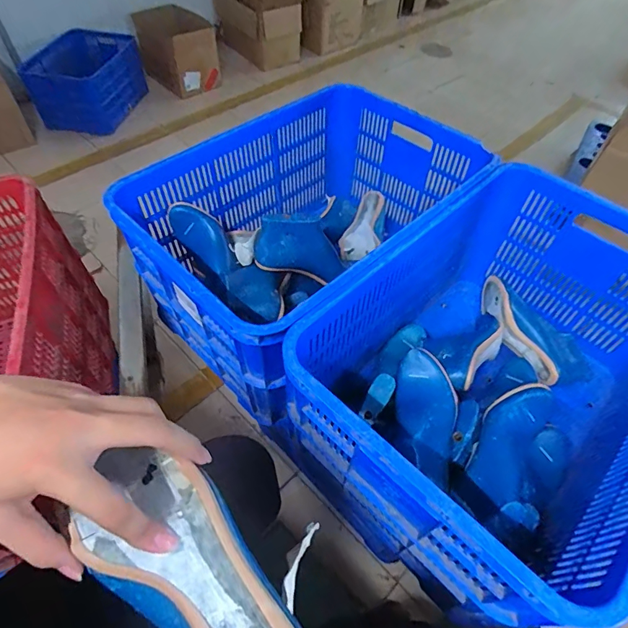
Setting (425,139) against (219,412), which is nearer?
(425,139)

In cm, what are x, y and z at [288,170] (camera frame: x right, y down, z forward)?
(-6.1, -34.1, 98.3)

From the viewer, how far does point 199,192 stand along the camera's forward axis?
2.730ft

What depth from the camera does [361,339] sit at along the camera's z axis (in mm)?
718

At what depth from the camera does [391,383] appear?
680mm

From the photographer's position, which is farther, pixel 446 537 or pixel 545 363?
pixel 545 363

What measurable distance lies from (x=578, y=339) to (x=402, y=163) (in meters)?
0.541

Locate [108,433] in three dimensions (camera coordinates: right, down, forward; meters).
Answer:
(-0.131, 0.076, 0.264)

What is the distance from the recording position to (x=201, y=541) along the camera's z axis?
279 mm

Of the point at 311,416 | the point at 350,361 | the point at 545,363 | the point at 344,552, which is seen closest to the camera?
the point at 311,416

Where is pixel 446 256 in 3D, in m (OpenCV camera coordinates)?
(0.261, -0.112, 0.815)

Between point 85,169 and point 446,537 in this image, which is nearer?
point 446,537

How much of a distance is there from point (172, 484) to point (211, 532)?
0.140ft

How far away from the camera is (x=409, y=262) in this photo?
664 millimetres

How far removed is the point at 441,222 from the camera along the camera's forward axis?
2.190 ft

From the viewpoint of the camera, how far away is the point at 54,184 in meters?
2.426

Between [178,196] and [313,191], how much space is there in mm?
397

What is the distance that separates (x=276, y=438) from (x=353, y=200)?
2.661 ft

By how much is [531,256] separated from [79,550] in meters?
0.889

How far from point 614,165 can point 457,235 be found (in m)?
1.079

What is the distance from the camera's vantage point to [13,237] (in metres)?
0.940

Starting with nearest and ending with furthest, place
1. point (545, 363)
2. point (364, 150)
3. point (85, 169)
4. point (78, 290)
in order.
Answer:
point (545, 363) → point (78, 290) → point (364, 150) → point (85, 169)

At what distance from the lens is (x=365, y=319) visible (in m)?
0.674
